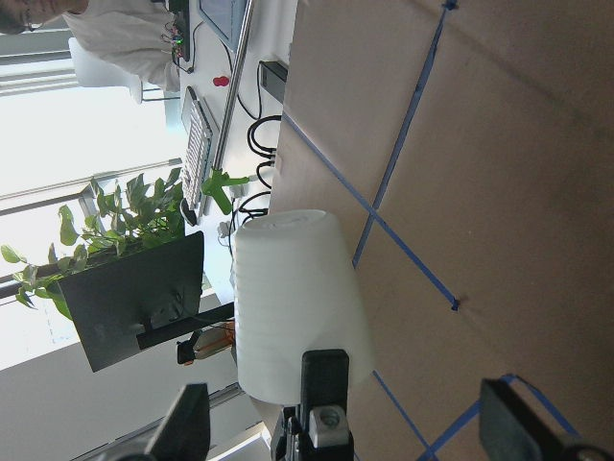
Next: the cup at (293, 299) or the surface at (450, 76), which is closer to the camera?

Between the surface at (450, 76) and the cup at (293, 299), the nearer to the camera turns out to be the cup at (293, 299).

Work out how much farther the surface at (513, 17) lies from the camera than the surface at (360, 342) does. Round it.

Relative to the surface at (360, 342), the surface at (513, 17) is further back by 13 cm.

Where along the depth axis is the surface at (542, 426), counting from the camera? Round it.

In this image, the depth of the surface at (542, 426) is roughly 11 cm.

